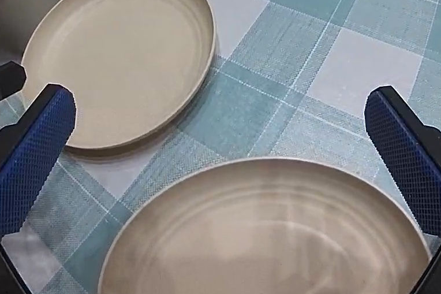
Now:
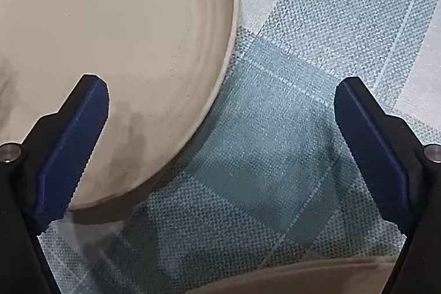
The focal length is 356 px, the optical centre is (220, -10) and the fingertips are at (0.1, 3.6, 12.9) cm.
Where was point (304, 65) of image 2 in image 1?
[253, 74]
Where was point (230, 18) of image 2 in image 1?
[209, 51]
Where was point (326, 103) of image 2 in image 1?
[265, 93]
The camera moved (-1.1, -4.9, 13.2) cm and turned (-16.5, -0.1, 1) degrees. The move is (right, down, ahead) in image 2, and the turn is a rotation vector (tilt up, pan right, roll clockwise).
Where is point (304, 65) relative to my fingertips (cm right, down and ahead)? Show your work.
In image 1: (253, 74)
Lens distortion: small
Corrected for the turn = (253, 74) rotated by (16.5, 0.1, -1) degrees = (253, -31)
Shift in y = -31 − 65 = -96 px
Pixels from centre = -31 − (-10) = -21 px
Depth = (focal length × move down − pixels from centre × move ahead) ÷ shift = (356 × (-4.9) − (-21) × 13.2) ÷ (-96) = (-1744.4 − (-277.2)) ÷ (-96) = -1467.2 ÷ (-96) = 15.3 cm
Right of the camera ≈ 3.7 cm
Down from the camera ≈ 3.3 cm
Offset = (right, down, depth) − fingertips = (3.7, 3.3, 15.3) − (0.1, 3.6, 12.9) = (3.6, -0.3, 2.4) cm
Would closing now pinch that exact spot? no
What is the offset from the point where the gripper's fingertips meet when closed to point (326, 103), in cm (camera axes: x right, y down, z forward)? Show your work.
In image 1: (265, 93)
Lens distortion: significant, but it mostly cancels in the depth
Corrected for the turn = (265, 93) rotated by (16.5, 0.1, -1) degrees = (265, -13)
Shift in y = -13 − 103 = -116 px
Pixels from centre = -13 − (-10) = -3 px
Depth = (focal length × move down − pixels from centre × move ahead) ÷ shift = (356 × (-4.9) − (-3) × 13.2) ÷ (-116) = (-1744.4 − (-39.6)) ÷ (-116) = -1704.8 ÷ (-116) = 14.7 cm
Right of the camera ≈ 4.7 cm
Down from the camera ≈ 5.0 cm
Offset = (right, down, depth) − fingertips = (4.7, 5.0, 14.7) − (0.1, 3.6, 12.9) = (4.6, 1.4, 1.8) cm
Would closing now pinch that exact spot? maybe
